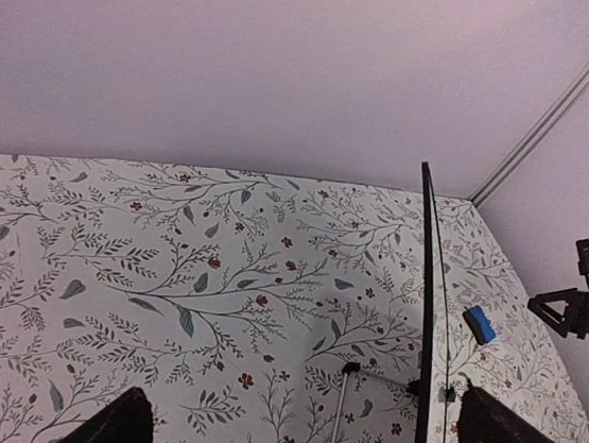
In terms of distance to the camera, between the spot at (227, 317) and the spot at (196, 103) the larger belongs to the spot at (196, 103).
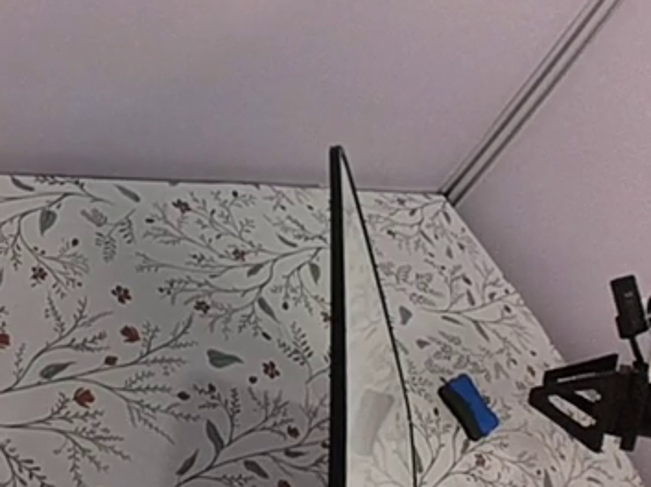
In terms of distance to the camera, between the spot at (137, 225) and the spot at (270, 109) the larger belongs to the spot at (270, 109).
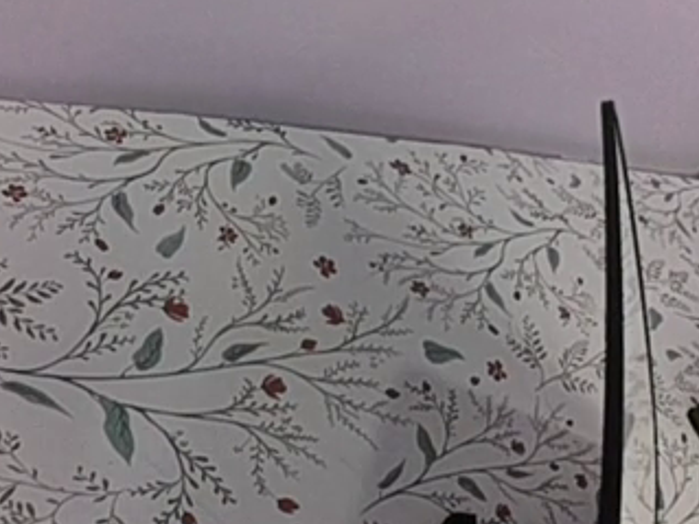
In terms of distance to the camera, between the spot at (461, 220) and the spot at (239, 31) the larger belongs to the spot at (461, 220).
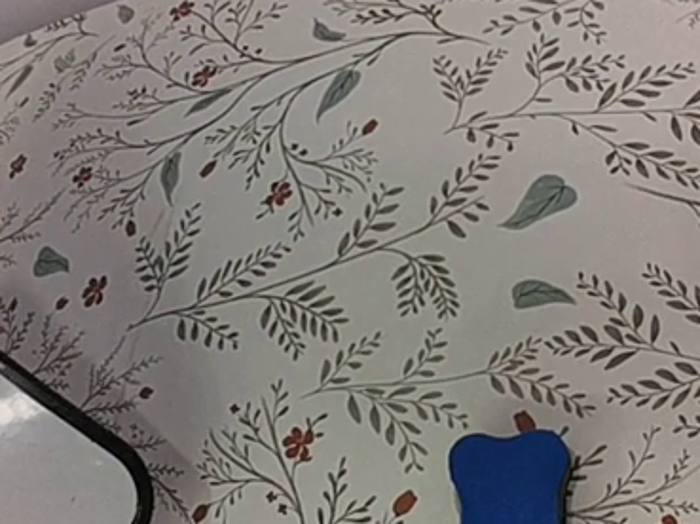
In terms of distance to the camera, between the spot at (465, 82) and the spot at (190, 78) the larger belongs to the spot at (190, 78).
